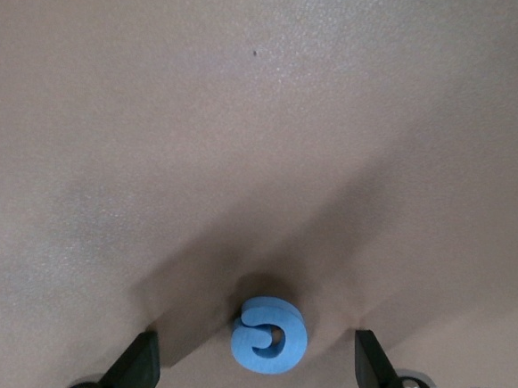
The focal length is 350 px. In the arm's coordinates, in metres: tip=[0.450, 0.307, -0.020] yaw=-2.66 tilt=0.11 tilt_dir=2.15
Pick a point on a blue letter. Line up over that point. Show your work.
Blue letter: at (268, 334)
Spot straight below the gripper: (256, 338)
Gap right in the image ~ 0.007 m
Gap up in the image ~ 0.016 m
Image right, in the arm's axes = (cos(yaw), sin(yaw)) = (cos(-2.66), sin(-2.66)) = (-0.886, -0.463)
Image up, in the arm's axes = (-sin(yaw), cos(yaw)) = (0.463, -0.886)
Move = gap right * image right + gap up * image up = 0.007 * (-0.886, -0.463) + 0.016 * (0.463, -0.886) = (0.001, -0.017) m
New position = tip + move = (0.450, 0.307) + (0.001, -0.017) = (0.451, 0.290) m
Distance to move = sqrt(0.001**2 + (-0.017)**2) = 0.017 m
Already lined up (within 0.02 m)? 0.017 < 0.02, so yes
